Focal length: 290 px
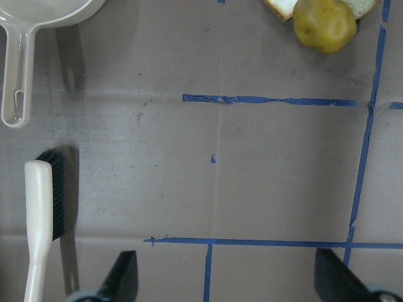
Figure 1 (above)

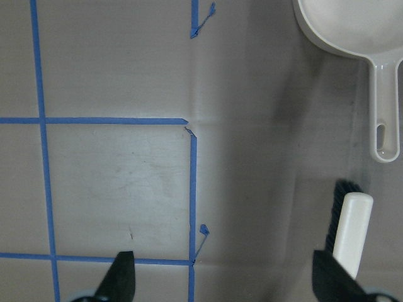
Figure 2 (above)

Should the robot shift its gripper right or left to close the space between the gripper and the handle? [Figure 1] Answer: Left.
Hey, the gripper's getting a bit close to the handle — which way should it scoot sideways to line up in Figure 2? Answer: Right.
